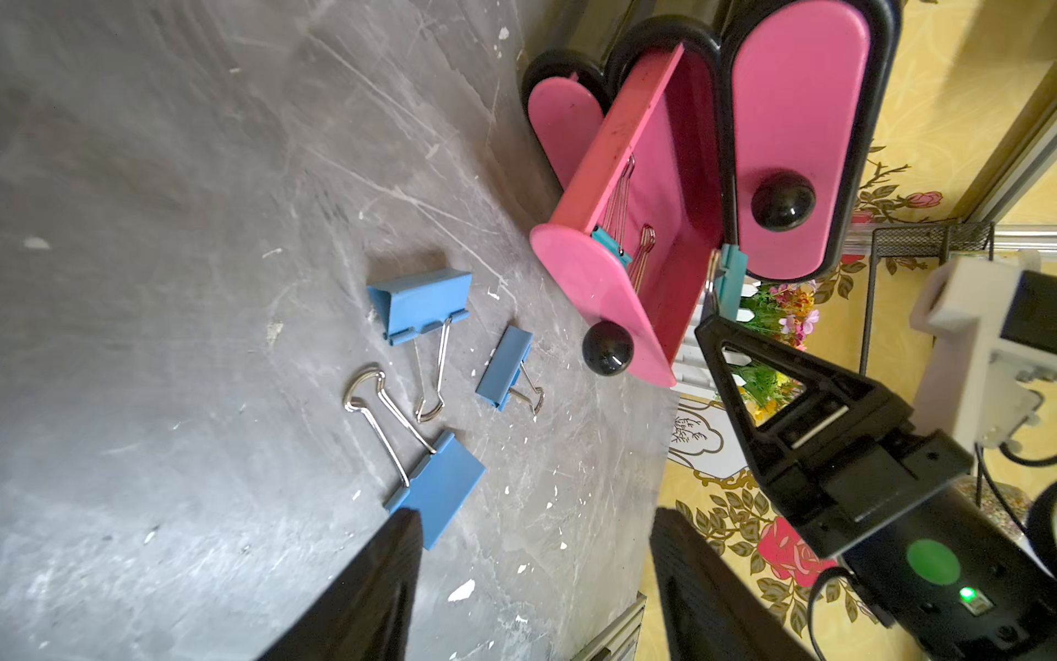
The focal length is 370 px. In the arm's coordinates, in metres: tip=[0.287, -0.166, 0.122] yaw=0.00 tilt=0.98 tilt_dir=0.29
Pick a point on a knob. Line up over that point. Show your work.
Knob: pixel (783, 198)
Where the gripper would land: (312, 407)
Gap right in the image ≈ 0.197 m
Gap up in the image ≈ 0.085 m
Image right, in the arm's axes = (cos(yaw), sin(yaw)) = (cos(0.00), sin(0.00)) = (1.000, 0.000)
Image up, in the arm's axes = (-sin(yaw), cos(yaw)) = (0.000, 1.000)
Move = gap right × image right + gap up × image up = 0.197 × (1.000, 0.000) + 0.085 × (0.000, 1.000) = (0.197, 0.085) m
New position = tip + move = (0.287, -0.166) + (0.197, 0.085) = (0.484, -0.081) m
Length of the move = √(0.197² + 0.085²) = 0.215 m
Already lined up (within 0.02 m)? 0.215 ≥ 0.02, so no
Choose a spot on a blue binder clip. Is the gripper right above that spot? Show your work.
Blue binder clip: pixel (442, 480)
Where the gripper would land: (312, 407)
Gap right in the image ≈ 0.056 m
Gap up in the image ≈ -0.061 m
Image right, in the arm's axes = (cos(yaw), sin(yaw)) = (cos(0.00), sin(0.00)) = (1.000, 0.000)
Image up, in the arm's axes = (-sin(yaw), cos(yaw)) = (0.000, 1.000)
Move = gap right × image right + gap up × image up = 0.056 × (1.000, 0.000) + (-0.061) × (0.000, 1.000) = (0.056, -0.061) m
New position = tip + move = (0.287, -0.166) + (0.056, -0.061) = (0.343, -0.227) m
Length of the move = √(0.056² + (-0.061)²) = 0.083 m
Lined up (within 0.02 m)? 0.083 ≥ 0.02, so no
